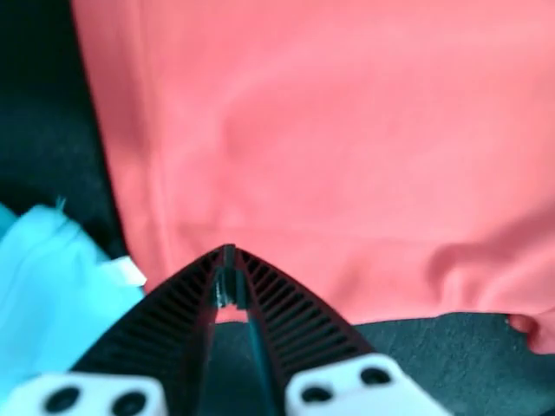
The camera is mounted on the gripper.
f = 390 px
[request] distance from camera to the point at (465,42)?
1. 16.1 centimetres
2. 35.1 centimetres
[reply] 1
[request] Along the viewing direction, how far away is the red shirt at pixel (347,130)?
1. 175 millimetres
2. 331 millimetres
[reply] 1
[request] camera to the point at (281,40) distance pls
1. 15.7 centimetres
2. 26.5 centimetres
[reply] 1
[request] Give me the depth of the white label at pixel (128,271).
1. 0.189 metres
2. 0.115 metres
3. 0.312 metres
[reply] 1
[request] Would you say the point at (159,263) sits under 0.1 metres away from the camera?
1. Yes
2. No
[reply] 2
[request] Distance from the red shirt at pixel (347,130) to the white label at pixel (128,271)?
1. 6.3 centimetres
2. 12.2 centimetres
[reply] 2
